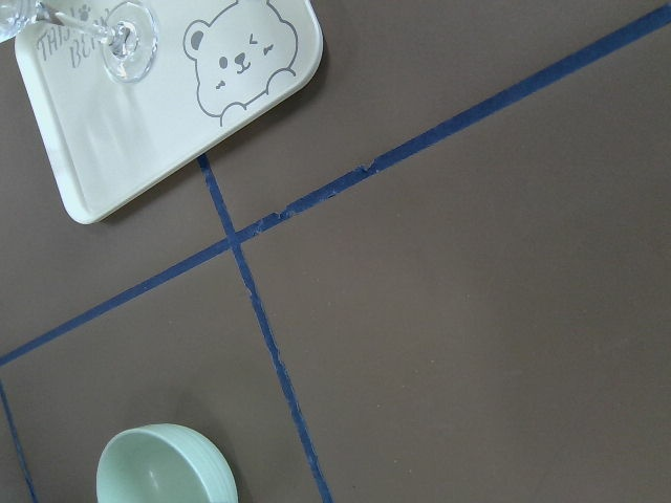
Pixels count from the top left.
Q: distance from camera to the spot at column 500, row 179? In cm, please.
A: I'd estimate 30.3 cm.
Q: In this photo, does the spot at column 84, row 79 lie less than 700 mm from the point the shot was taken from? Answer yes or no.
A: Yes.
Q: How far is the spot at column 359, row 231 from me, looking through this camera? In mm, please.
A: Approximately 350 mm.
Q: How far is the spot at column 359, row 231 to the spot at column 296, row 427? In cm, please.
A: 16.8 cm
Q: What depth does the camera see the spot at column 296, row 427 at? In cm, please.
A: Depth: 38.8 cm.
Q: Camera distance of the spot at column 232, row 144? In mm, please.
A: 394 mm from the camera.
